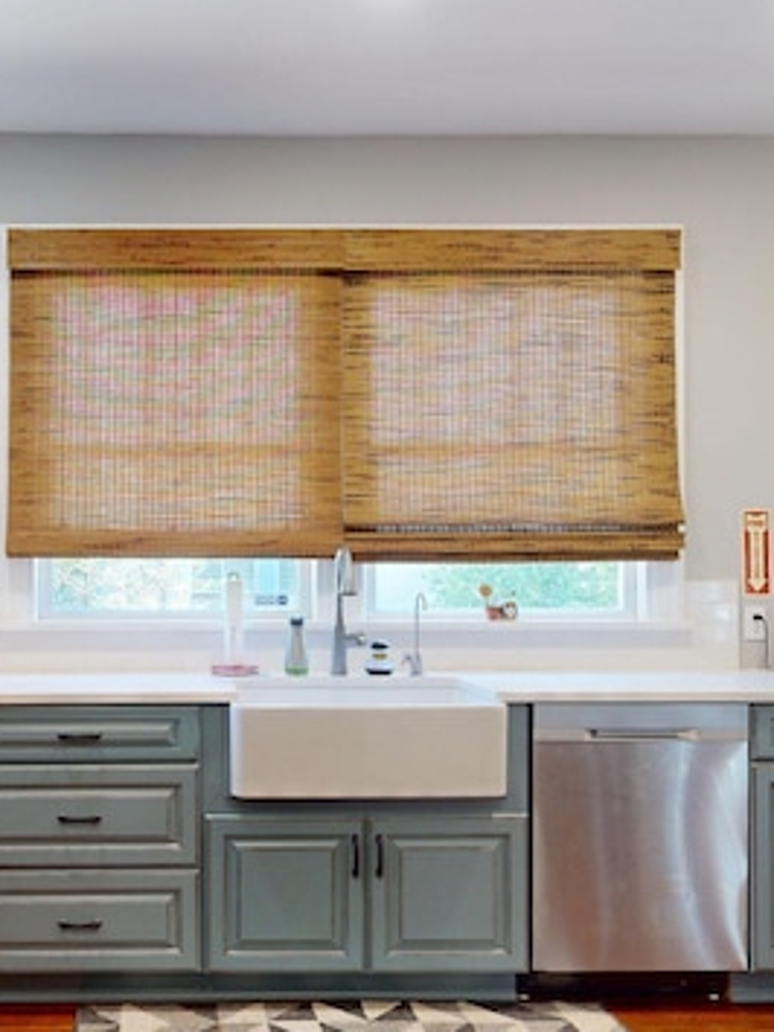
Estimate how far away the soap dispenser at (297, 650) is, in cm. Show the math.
Opposite edges: (296, 615), (296, 677)
Real size ~ 19.6 cm
Apparent size = 677 - 615 = 62 px
Focal length ~ 990 px
Depth = focal length * real size / apparent size = 990 * 19.6 / 62 = 313.0 cm
